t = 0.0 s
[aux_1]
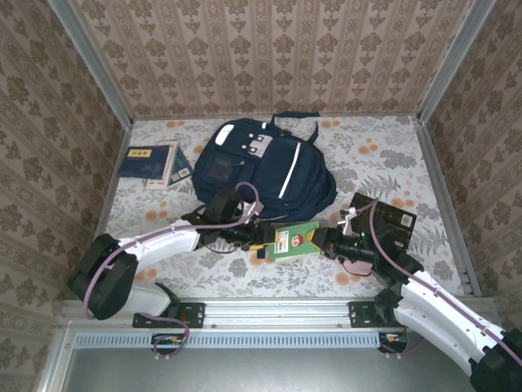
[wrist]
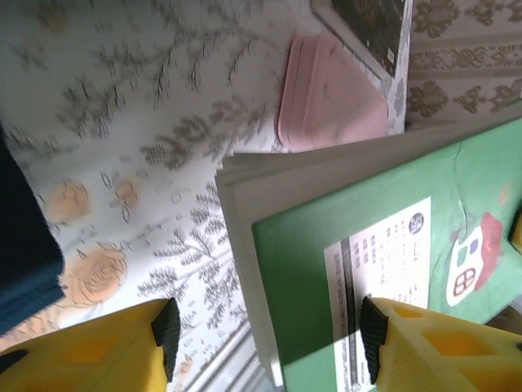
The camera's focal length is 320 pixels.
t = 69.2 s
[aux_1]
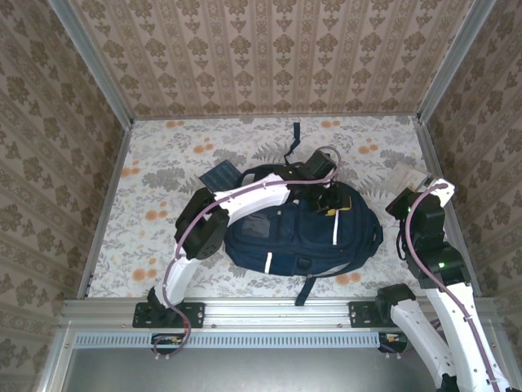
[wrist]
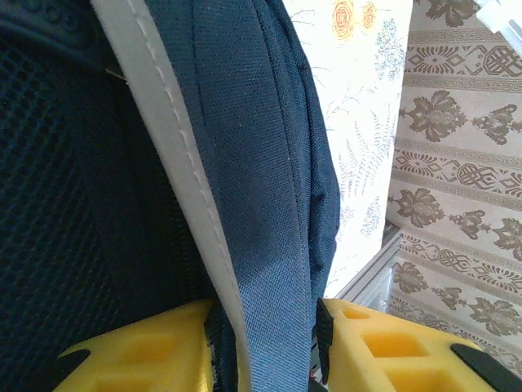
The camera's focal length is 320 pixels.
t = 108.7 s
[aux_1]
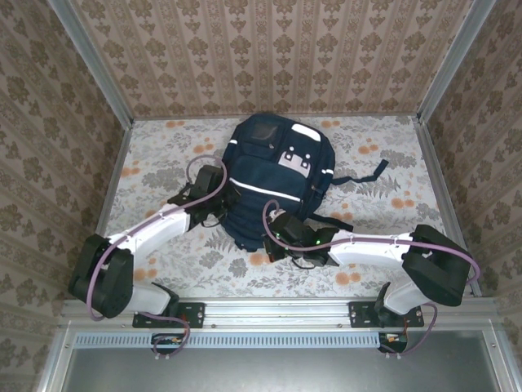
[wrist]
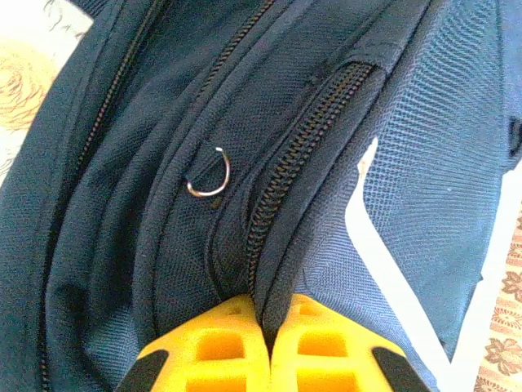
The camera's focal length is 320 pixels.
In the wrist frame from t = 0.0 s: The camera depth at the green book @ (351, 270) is 3 inches.
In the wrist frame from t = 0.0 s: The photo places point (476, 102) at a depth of 22 inches.
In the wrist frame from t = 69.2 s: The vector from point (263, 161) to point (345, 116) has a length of 9 inches.
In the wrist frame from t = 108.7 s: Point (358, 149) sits 3 inches from the camera.
